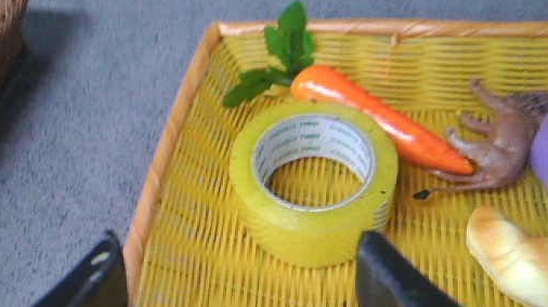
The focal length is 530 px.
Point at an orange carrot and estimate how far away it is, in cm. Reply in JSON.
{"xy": [420, 146], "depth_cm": 37.1}
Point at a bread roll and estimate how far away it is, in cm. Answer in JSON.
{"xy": [531, 269], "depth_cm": 30.0}
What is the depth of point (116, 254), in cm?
10.3
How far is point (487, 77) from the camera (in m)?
0.400
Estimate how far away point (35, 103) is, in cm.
50.8
